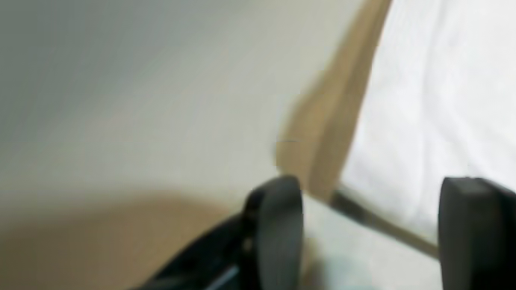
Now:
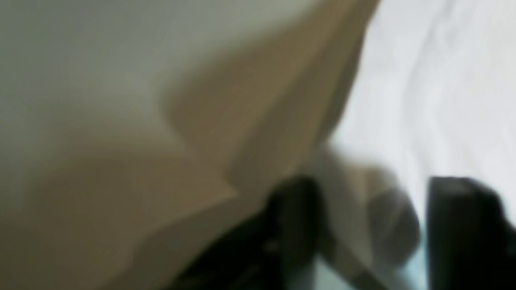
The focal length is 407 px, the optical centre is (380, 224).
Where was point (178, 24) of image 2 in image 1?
[242, 86]
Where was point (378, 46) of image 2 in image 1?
[390, 65]
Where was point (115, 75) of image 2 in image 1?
[210, 128]
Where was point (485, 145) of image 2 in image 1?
[502, 120]
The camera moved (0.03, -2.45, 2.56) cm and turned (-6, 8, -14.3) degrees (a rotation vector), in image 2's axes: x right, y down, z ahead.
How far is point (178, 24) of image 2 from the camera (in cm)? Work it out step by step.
In image 1: (242, 86)
Lens distortion: small
Corrected for the turn = (242, 86) rotated by (6, -8, 14.3) degrees = (216, -14)
Shift in x = 216 - 178 = 38 px
Pixels from centre = 216 - 380 = -164 px
Depth = (focal length * move right - pixels from centre * move ahead) / shift = (407 * 0.03 - (-164) * 2.56) / 38 = (12.21 - (-419.84)) / 38 = 432.05 / 38 = 11.4 cm
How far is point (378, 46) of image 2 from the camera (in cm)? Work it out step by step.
In image 1: (390, 65)
Lens distortion: small
Corrected for the turn = (390, 65) rotated by (6, -8, 14.3) degrees = (379, 15)
Shift in y = 15 - 46 = -31 px
Pixels from centre = 15 - 224 = -209 px
Depth = (focal length * move down - pixels from centre * move ahead) / shift = (407 * (-2.45) - (-209) * 2.56) / (-31) = (-997.15 - (-535.04)) / (-31) = -462.11 / (-31) = 14.9 cm
